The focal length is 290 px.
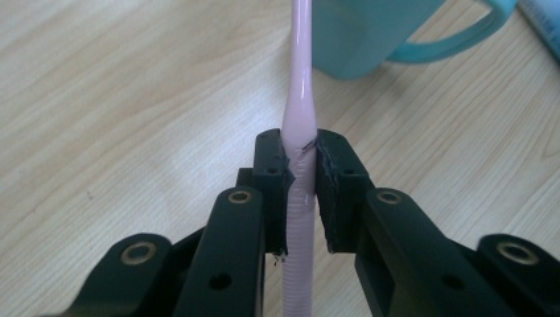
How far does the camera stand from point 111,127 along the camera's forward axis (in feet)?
0.659

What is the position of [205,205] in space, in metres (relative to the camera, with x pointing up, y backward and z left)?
(-0.032, -0.195, 0.051)

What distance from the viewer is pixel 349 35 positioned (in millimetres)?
163

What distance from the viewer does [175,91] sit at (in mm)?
209

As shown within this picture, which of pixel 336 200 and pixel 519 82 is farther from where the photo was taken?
pixel 519 82

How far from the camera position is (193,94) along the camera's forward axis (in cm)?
20.9

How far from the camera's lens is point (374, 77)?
0.726 feet

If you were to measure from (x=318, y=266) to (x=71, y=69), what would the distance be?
8.86 inches

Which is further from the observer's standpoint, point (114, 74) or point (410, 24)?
point (114, 74)

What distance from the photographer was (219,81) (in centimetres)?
21.2

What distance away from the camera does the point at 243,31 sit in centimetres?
22.1

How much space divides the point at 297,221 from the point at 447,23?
22.9 centimetres

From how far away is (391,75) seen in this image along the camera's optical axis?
0.730 feet

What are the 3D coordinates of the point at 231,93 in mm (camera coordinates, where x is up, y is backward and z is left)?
(48, -211, 36)

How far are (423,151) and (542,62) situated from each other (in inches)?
5.22

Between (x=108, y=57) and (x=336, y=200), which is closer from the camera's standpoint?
(x=336, y=200)

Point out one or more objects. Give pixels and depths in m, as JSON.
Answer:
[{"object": "teal mug", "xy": [370, 33], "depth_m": 0.154}]

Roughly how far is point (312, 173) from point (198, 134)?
12.4cm
